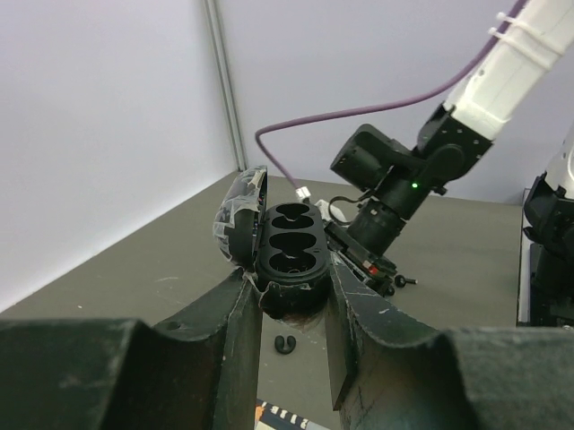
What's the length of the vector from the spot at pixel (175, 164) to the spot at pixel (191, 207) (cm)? They're about 12.3 cm apart.
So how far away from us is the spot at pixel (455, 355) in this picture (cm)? 3.3 cm from the camera.
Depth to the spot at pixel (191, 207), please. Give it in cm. I'd say 83.0 cm.
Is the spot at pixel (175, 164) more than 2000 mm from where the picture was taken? no
